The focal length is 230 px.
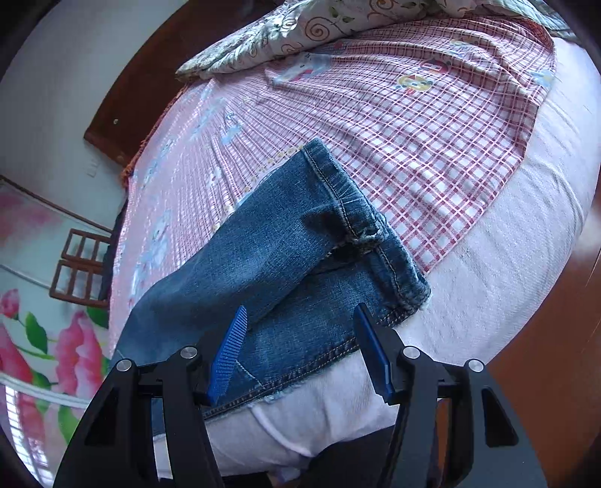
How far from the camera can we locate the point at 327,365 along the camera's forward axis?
16.3 cm

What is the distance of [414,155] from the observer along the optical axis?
6.59 inches

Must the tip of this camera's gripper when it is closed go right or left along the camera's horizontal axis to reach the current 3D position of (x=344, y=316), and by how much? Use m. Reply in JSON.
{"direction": "right", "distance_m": 0.030}

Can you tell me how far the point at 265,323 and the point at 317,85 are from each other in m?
0.33

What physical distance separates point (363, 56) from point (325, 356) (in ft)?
1.23

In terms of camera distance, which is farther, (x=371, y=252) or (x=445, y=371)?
(x=371, y=252)

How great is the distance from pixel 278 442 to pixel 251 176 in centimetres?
31.5

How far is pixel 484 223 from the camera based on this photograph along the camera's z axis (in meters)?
0.12

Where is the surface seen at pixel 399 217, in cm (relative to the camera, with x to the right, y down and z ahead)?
(7.4, -2.5, 16.3)

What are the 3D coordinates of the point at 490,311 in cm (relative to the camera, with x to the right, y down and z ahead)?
(12.5, 4.0, 11.2)

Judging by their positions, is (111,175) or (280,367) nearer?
(280,367)

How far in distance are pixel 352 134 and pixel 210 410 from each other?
0.34 metres

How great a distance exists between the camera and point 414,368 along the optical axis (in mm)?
64

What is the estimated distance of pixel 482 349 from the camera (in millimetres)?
108

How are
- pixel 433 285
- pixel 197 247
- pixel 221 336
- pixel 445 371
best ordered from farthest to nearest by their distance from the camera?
pixel 197 247 → pixel 433 285 → pixel 221 336 → pixel 445 371

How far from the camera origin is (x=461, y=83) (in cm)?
14.8

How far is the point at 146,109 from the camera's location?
125.8 centimetres

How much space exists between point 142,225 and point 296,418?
0.73 metres

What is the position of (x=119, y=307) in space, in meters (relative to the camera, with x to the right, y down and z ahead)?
(-0.597, 0.185, 0.574)

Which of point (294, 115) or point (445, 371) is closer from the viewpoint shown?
point (445, 371)

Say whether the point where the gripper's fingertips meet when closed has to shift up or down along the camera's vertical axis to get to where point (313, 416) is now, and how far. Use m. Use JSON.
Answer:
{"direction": "down", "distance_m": 0.100}

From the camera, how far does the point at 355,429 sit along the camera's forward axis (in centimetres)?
13.6

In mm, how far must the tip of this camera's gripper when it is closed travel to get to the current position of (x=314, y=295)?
51

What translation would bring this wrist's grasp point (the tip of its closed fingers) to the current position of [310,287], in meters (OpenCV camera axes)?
(0.007, -0.008, 0.054)

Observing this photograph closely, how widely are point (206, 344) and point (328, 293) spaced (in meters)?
0.11

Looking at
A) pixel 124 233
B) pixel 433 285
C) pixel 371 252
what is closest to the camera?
pixel 433 285

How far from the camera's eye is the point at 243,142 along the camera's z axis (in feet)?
1.19
